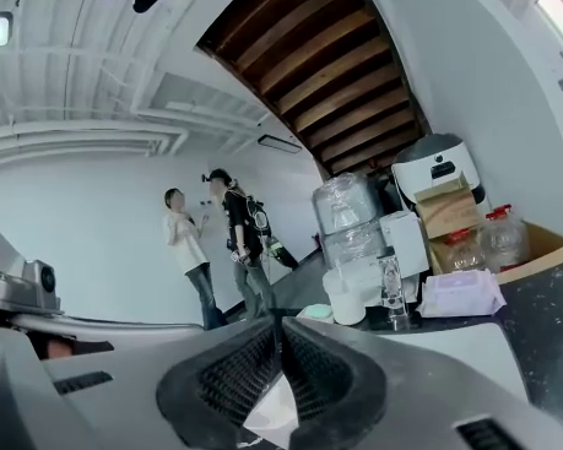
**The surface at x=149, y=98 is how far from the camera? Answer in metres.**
1.340 metres

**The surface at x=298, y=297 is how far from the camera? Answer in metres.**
2.375 metres

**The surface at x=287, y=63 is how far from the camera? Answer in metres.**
1.346 metres

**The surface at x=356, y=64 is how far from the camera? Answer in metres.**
1.254 metres

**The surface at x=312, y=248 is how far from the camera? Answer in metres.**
4.273 metres

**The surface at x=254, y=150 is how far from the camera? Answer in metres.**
3.437 metres

